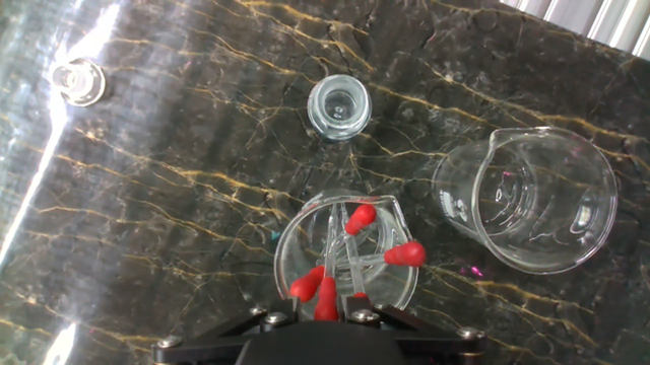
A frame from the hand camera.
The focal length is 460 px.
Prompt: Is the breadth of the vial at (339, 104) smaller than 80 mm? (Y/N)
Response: Y

